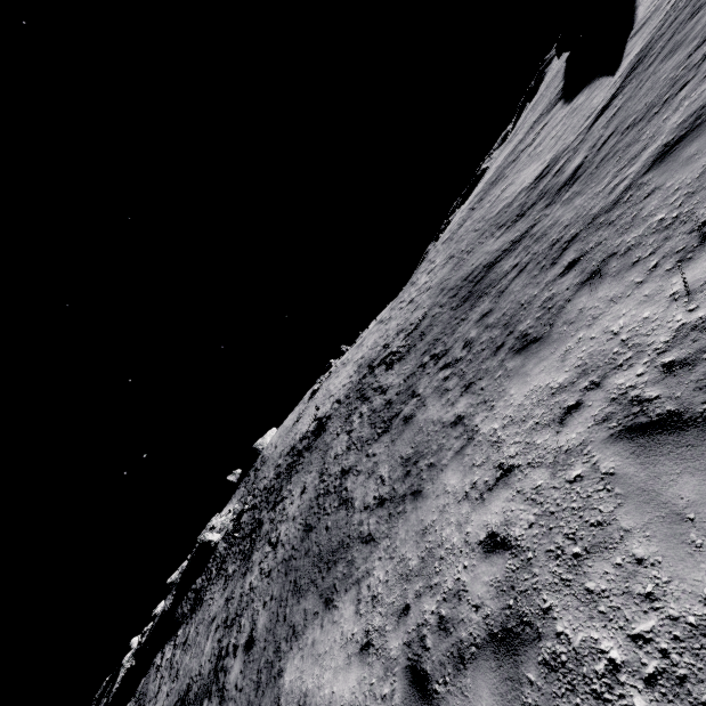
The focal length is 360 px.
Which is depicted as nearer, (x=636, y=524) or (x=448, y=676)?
(x=636, y=524)

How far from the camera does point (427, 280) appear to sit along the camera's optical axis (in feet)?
87.3

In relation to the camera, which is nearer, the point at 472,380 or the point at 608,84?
the point at 472,380

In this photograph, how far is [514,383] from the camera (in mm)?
7037

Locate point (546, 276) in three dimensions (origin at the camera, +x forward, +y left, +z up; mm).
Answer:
(8452, -4489, 1767)

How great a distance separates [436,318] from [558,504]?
14.2m

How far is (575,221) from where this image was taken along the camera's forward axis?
8.71 m

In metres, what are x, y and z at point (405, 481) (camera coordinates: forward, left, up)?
(9.73, -1.40, -3.43)

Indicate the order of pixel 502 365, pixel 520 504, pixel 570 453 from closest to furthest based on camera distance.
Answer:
1. pixel 570 453
2. pixel 520 504
3. pixel 502 365

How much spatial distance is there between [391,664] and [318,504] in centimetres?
1123

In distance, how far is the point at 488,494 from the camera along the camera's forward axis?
550 cm

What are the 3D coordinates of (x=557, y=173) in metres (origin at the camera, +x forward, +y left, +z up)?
(13.70, -7.66, 6.71)

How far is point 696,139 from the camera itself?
19.0ft

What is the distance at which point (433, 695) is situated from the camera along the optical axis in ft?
13.7

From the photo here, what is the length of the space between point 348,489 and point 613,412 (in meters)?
11.2

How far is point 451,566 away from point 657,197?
6.66 metres

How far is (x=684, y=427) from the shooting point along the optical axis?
3196 mm

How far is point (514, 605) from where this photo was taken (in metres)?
3.79

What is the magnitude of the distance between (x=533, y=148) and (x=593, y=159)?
544 inches

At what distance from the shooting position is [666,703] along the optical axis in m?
2.26

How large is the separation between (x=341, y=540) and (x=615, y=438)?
9598mm

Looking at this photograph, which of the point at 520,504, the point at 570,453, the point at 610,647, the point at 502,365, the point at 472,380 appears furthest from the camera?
the point at 472,380

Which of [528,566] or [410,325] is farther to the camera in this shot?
[410,325]
